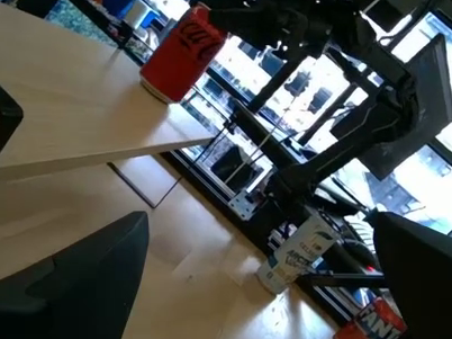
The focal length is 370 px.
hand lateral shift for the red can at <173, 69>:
Left 7.6 cm
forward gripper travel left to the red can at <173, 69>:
36.8 cm
